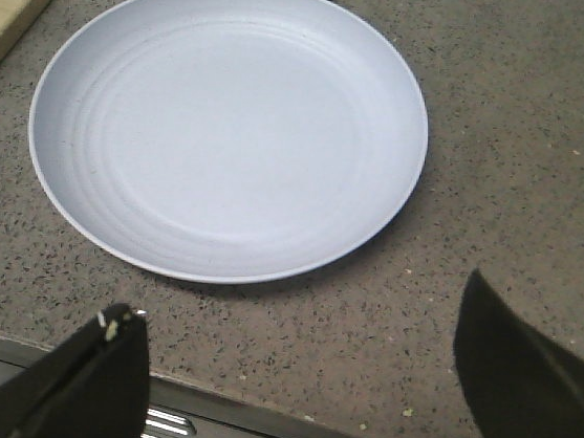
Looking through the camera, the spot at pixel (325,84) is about 13.6 in away.
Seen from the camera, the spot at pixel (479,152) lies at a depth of 13.1 in.
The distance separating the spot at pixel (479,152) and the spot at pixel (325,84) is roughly 4.3 in.
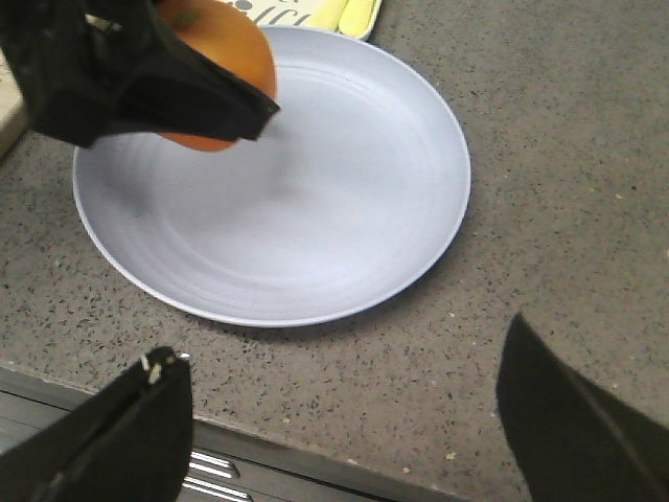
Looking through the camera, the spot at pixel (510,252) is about 12.2 in away.
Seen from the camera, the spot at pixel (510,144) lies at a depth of 14.1 in.
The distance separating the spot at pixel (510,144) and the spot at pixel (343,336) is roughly 7.3 in.
